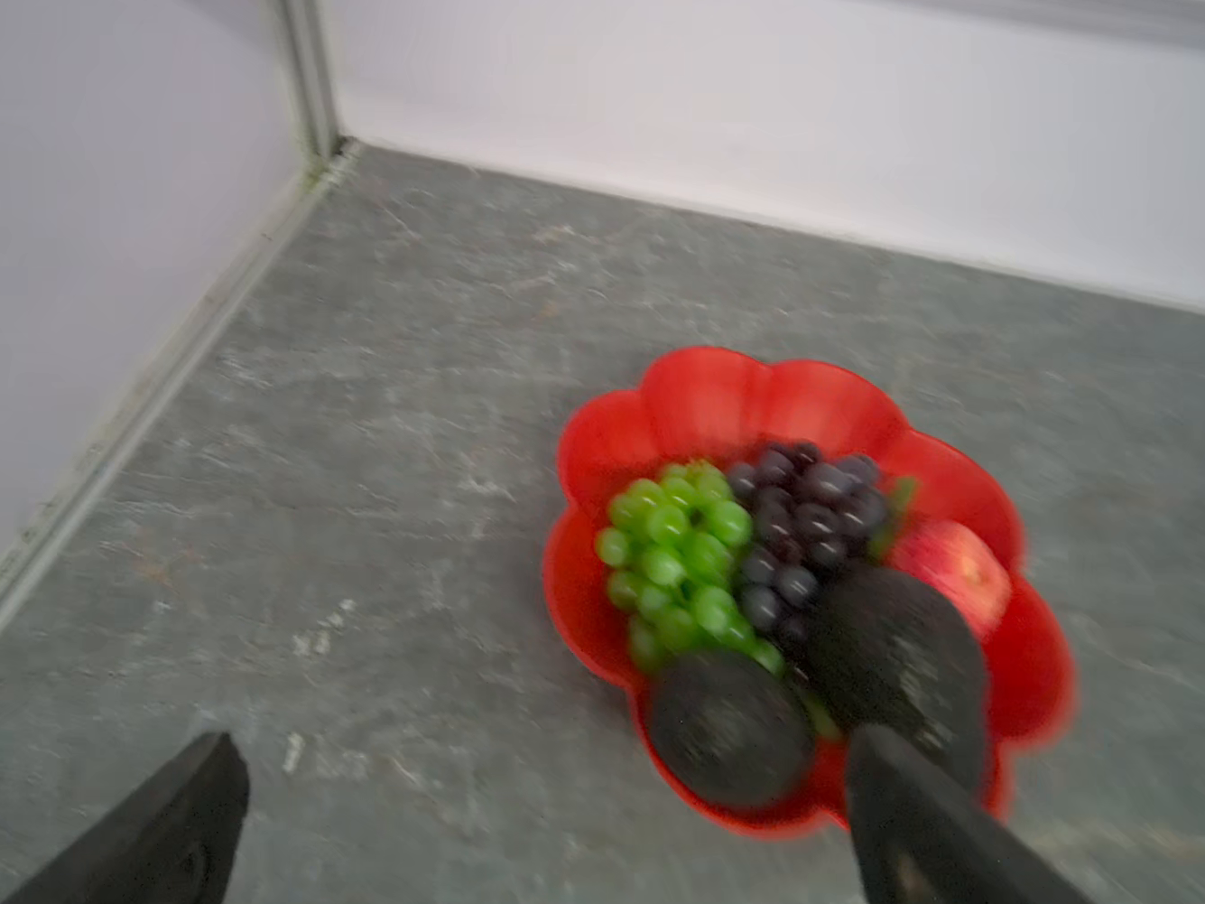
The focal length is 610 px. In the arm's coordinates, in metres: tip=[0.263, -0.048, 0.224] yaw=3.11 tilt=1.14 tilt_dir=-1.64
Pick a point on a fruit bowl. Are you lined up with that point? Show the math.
Fruit bowl: at (709, 404)
Where the gripper would land if lowered straight down: (478, 888)
Offset right in the image: about 0.135 m
Offset up in the image: about 0.231 m
Image right, in the arm's axes = (cos(yaw), sin(yaw)) = (cos(3.11), sin(3.11)) = (-1.000, 0.032)
Image up, in the arm's axes = (-sin(yaw), cos(yaw)) = (-0.032, -1.000)
Move = offset right * image right + offset up * image up = 0.135 * (-1.000, 0.032) + 0.231 * (-0.032, -1.000) = (-0.142, -0.227) m
New position = tip + move = (0.263, -0.048) + (-0.142, -0.227) = (0.121, -0.275) m
Length of the move = sqrt((-0.142)^2 + (-0.227)^2) = 0.268 m
Lined up (within 0.02 m)? 0.268 >= 0.02, so no
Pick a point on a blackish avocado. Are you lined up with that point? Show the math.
Blackish avocado: at (727, 723)
Where the gripper would land if lowered straight down: (478, 888)
Offset right in the image: about 0.091 m
Offset up in the image: about 0.044 m
Image right, in the arm's axes = (cos(yaw), sin(yaw)) = (cos(3.11), sin(3.11)) = (-1.000, 0.032)
Image up, in the arm's axes = (-sin(yaw), cos(yaw)) = (-0.032, -1.000)
Move = offset right * image right + offset up * image up = 0.091 * (-1.000, 0.032) + 0.044 * (-0.032, -1.000) = (-0.092, -0.041) m
New position = tip + move = (0.263, -0.048) + (-0.092, -0.041) = (0.171, -0.089) m
Length of the move = sqrt((-0.092)^2 + (-0.041)^2) = 0.101 m
Lined up (within 0.02 m)? 0.101 >= 0.02, so no
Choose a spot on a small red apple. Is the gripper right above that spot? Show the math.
Small red apple: at (943, 554)
Where the gripper would land if lowered straight down: (478, 888)
Offset right in the image: about 0.213 m
Offset up in the image: about 0.116 m
Image right, in the arm's axes = (cos(yaw), sin(yaw)) = (cos(3.11), sin(3.11)) = (-1.000, 0.032)
Image up, in the arm's axes = (-sin(yaw), cos(yaw)) = (-0.032, -1.000)
Move = offset right * image right + offset up * image up = 0.213 * (-1.000, 0.032) + 0.116 * (-0.032, -1.000) = (-0.217, -0.109) m
New position = tip + move = (0.263, -0.048) + (-0.217, -0.109) = (0.046, -0.157) m
Length of the move = sqrt((-0.217)^2 + (-0.109)^2) = 0.243 m
Lined up (within 0.02 m)? 0.243 >= 0.02, so no
